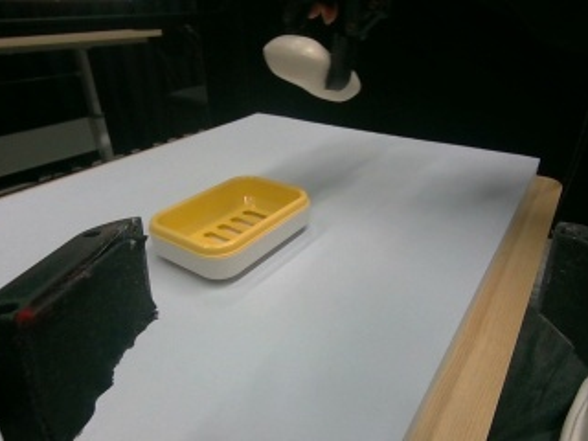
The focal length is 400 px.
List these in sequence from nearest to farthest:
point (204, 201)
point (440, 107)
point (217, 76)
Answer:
point (204, 201) < point (440, 107) < point (217, 76)

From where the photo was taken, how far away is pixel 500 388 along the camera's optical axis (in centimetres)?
24.1

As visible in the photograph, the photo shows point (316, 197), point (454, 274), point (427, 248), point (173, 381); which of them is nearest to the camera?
point (173, 381)

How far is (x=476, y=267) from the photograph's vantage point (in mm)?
322

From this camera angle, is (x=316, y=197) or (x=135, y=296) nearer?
(x=135, y=296)

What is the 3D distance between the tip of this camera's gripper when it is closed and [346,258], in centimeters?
23.1

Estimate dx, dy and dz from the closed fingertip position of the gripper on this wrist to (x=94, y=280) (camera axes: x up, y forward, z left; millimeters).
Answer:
(-4, -40, 49)

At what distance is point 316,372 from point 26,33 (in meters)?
1.267

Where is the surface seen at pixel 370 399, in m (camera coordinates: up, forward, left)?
(-0.098, 0.217, -0.042)

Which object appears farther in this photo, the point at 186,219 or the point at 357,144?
the point at 357,144

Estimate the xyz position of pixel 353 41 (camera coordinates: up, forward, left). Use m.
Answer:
(0.136, 0.299, -0.045)

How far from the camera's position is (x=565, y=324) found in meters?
0.082

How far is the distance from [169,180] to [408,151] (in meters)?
0.336

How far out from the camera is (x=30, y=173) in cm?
155.1

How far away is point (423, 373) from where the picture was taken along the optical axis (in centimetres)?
23.0

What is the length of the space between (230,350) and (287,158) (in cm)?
35.6

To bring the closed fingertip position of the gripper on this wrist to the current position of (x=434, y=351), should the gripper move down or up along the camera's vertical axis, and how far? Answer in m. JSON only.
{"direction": "down", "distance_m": 0.075}

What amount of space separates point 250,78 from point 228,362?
104.0cm

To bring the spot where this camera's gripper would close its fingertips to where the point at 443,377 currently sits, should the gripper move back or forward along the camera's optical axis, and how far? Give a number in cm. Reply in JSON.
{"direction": "forward", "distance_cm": 12.9}

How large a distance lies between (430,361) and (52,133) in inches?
64.13

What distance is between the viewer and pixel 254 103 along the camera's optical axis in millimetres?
1173

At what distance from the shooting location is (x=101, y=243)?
78 millimetres

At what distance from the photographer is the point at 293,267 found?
33.1 centimetres

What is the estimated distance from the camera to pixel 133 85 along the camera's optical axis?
1.647m

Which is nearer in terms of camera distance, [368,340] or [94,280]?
[94,280]

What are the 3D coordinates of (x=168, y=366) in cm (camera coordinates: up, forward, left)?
(-8.8, 24.2, 7.6)

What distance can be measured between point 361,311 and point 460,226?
161mm
